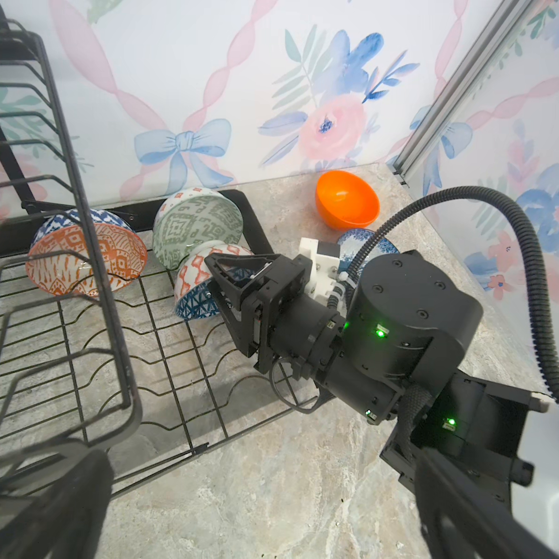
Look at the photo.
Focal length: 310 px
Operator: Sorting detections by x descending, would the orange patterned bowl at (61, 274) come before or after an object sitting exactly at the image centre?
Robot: after
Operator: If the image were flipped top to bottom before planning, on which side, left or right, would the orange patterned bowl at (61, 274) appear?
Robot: left
